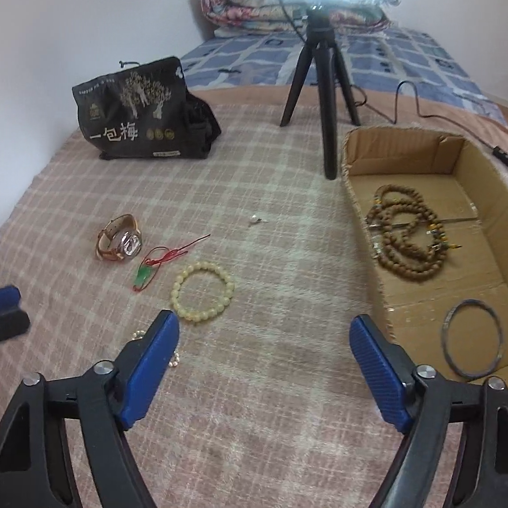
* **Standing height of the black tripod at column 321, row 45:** 17.1cm
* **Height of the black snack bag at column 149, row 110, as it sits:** 13.4cm
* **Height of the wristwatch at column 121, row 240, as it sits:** 2.0cm
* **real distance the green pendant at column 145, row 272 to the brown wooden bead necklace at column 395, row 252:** 24.7cm
